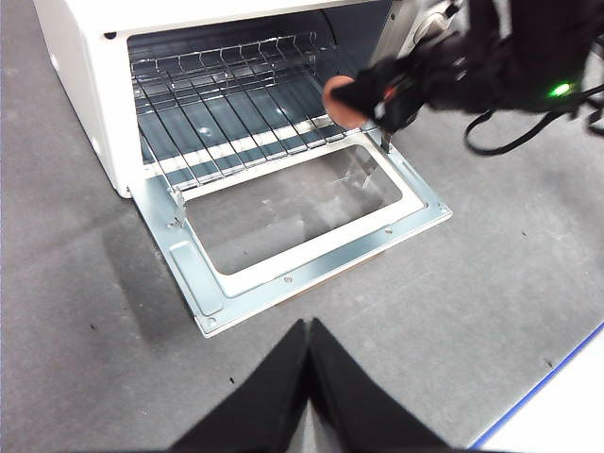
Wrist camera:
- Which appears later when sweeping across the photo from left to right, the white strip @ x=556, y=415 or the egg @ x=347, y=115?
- the white strip
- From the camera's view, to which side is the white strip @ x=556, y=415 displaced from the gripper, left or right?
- right
